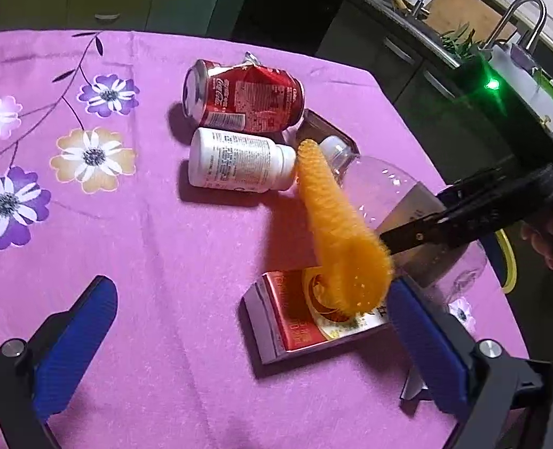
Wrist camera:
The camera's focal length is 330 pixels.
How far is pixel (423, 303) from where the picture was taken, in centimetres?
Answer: 9.7
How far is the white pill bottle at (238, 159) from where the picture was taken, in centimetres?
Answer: 24.2
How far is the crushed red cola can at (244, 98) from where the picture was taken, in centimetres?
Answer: 28.7
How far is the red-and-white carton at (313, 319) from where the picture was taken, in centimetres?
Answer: 19.6
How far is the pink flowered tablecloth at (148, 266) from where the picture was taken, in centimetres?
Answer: 20.9
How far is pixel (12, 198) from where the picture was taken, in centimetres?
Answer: 18.5
